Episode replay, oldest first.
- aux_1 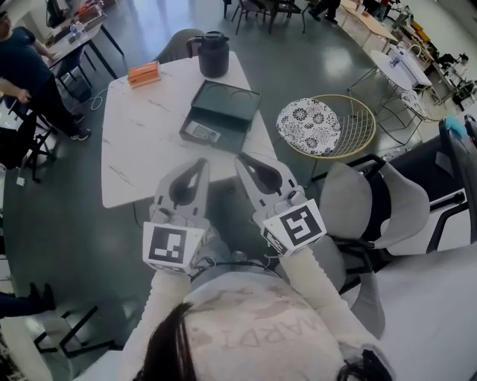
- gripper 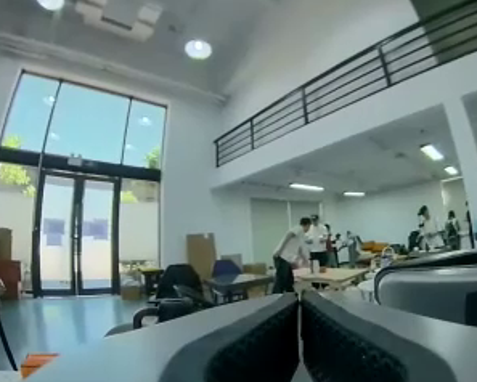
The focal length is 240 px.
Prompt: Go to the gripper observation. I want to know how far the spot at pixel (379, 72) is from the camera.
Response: 277 cm

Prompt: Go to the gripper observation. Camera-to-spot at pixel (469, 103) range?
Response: 191 cm

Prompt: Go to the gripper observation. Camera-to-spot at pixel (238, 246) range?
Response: 580 cm

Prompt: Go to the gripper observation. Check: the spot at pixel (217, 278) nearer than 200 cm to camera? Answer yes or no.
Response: No

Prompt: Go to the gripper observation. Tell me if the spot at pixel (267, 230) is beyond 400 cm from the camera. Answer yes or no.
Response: Yes

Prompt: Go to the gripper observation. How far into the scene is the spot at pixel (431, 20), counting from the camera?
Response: 208 cm

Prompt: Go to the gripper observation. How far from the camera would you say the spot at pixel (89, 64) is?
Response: 437 cm

